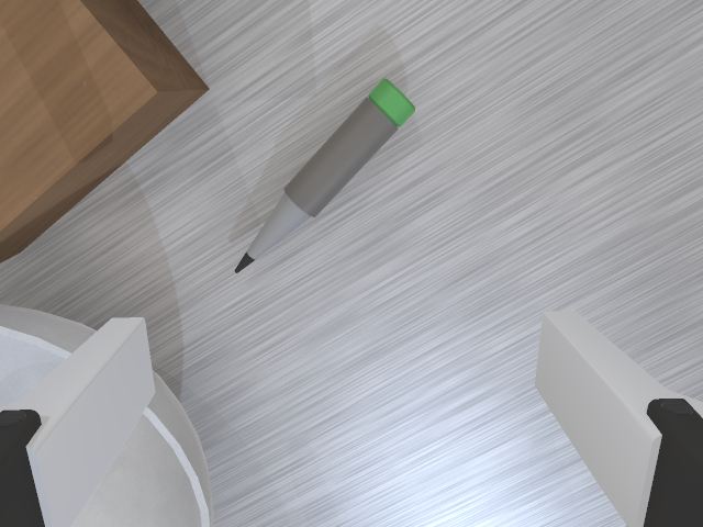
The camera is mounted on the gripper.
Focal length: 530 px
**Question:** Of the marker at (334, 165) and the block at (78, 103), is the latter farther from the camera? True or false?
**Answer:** False.

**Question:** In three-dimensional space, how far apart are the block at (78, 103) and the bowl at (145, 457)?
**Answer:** 17.5 centimetres.

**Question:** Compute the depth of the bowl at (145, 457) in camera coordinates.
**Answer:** 25.4 centimetres.

